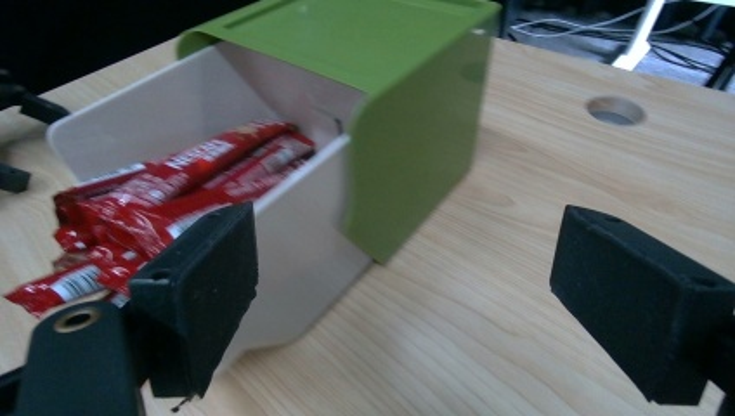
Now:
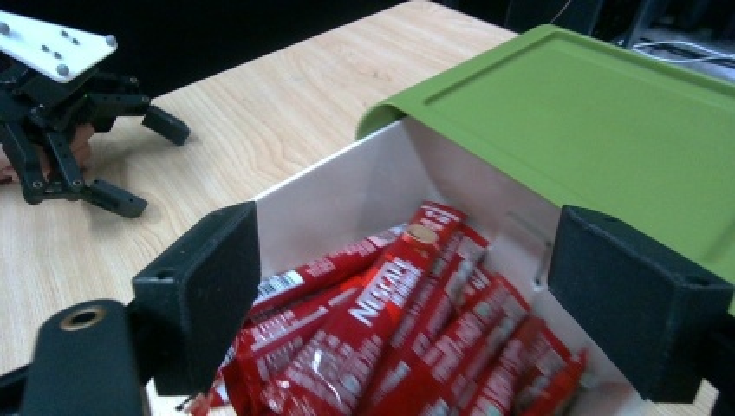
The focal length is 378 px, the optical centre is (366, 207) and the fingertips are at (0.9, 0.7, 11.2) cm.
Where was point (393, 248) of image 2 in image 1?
[214, 136]
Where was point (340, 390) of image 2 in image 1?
[147, 197]
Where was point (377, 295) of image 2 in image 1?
[190, 155]
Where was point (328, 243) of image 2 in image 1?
[170, 147]
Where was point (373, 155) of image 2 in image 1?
[197, 74]
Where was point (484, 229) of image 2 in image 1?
[307, 131]
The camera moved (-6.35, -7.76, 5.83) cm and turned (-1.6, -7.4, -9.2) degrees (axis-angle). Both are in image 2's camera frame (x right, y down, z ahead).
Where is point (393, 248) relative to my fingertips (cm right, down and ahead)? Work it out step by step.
In image 1: (214, 136)
Lens distortion: small
With the camera's turn undone = (214, 136) rotated by (1.6, 7.4, 9.2) degrees = (281, 109)
Parallax in y = 109 - 248 = -139 px
Pixels from centre = 109 - 207 = -98 px
Depth = (focal length * move down - pixels from centre * move ahead) / parallax = (378 * (-7.76) - (-98) * 5.83) / (-139) = (-2933.28 - (-571.34)) / (-139) = -2361.94 / (-139) = 17.0 cm
Right of the camera = (x - centre x) * depth / focal length = (393 - 366) * 17.0 / 378 = 1.2 cm
Down from the camera = (y - centre y) * depth / focal length = (248 - 207) * 17.0 / 378 = 1.8 cm
Offset = (right, down, depth) - fingertips = (1.2, 1.8, 17.0) - (0.9, 0.7, 11.2) = (0.3, 1.1, 5.8) cm
If I closed now, would that point be between the fingertips? no
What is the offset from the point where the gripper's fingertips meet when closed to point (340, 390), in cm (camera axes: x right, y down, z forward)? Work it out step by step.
In image 1: (147, 197)
Lens distortion: small
With the camera's turn undone = (147, 197) rotated by (1.6, 7.4, 9.2) degrees = (212, 158)
Parallax in y = 158 - 390 = -232 px
Pixels from centre = 158 - 207 = -49 px
Depth = (focal length * move down - pixels from centre * move ahead) / parallax = (378 * (-7.76) - (-49) * 5.83) / (-232) = (-2933.28 - (-285.67)) / (-232) = -2647.61 / (-232) = 11.4 cm
Right of the camera = (x - centre x) * depth / focal length = (340 - 366) * 11.4 / 378 = -0.8 cm
Down from the camera = (y - centre y) * depth / focal length = (390 - 207) * 11.4 / 378 = 5.5 cm
Offset = (right, down, depth) - fingertips = (-0.8, 5.5, 11.4) - (0.9, 0.7, 11.2) = (-1.7, 4.8, 0.2) cm
If I closed now, would that point be between the fingertips? no
